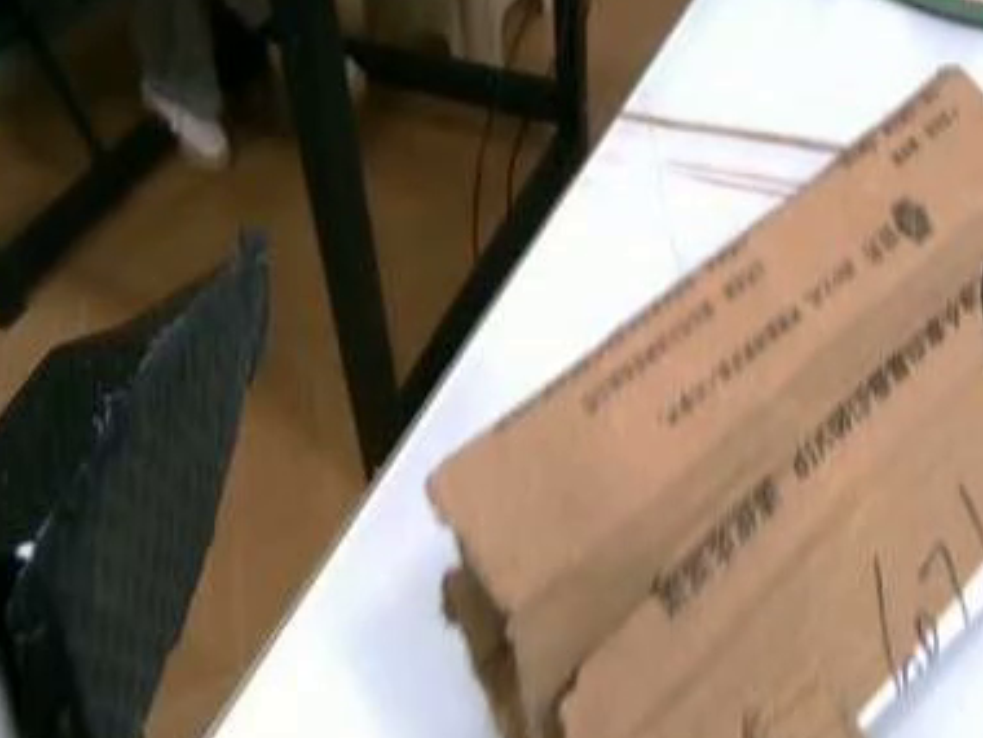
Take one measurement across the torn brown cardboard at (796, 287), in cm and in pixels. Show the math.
Real size: about 20.9 cm
Edges: (489, 618), (979, 91)
Size in the image = sqrt((979 - 489)^2 + (618 - 91)^2) = 720 px
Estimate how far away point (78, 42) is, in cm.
225.5
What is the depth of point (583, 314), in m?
0.349
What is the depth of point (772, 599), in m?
0.220
